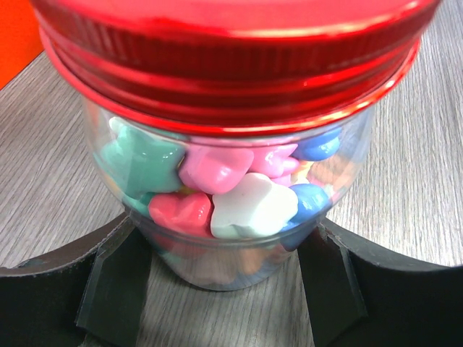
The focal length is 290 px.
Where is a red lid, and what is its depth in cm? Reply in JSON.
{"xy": [226, 68], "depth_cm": 4.5}
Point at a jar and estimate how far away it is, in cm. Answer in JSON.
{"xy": [228, 108], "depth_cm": 5.1}
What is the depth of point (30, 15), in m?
0.193
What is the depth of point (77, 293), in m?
0.070
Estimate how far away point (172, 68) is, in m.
0.046
